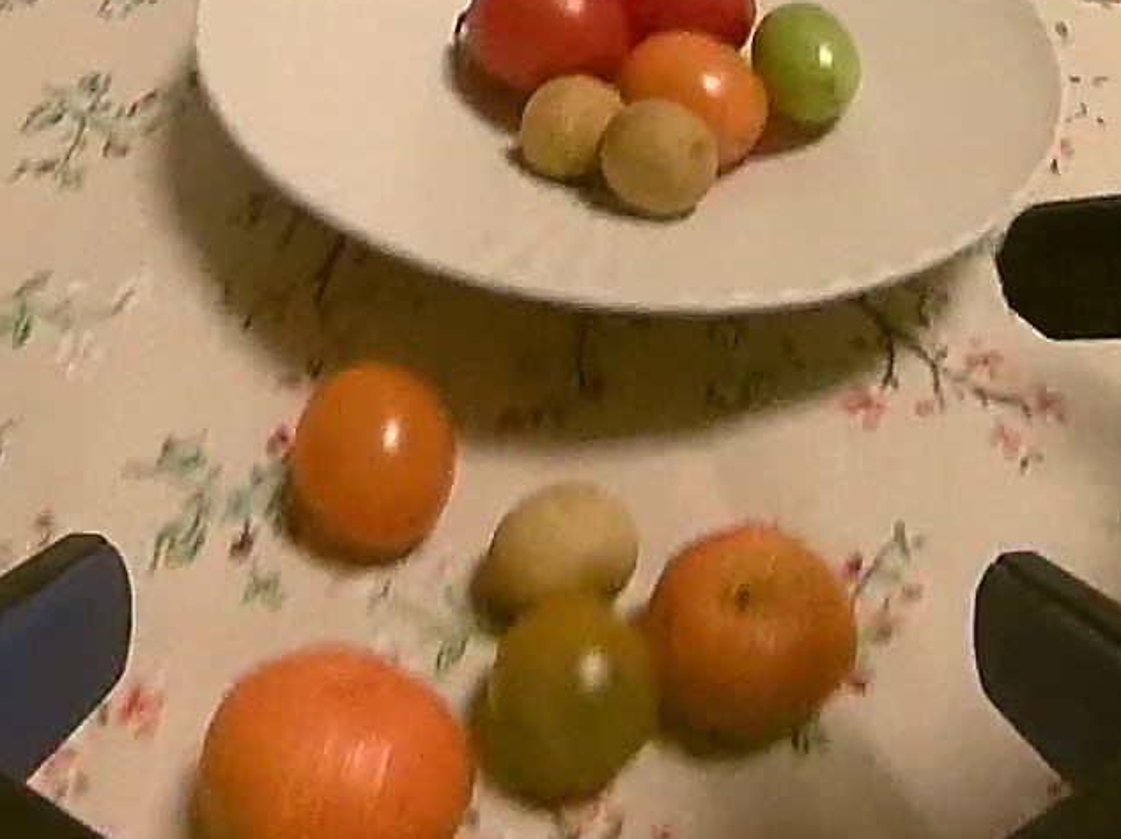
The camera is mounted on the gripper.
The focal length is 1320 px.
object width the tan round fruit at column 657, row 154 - 0.026 meters
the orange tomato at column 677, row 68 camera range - 0.307 meters
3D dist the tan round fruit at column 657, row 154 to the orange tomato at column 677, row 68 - 0.033 meters
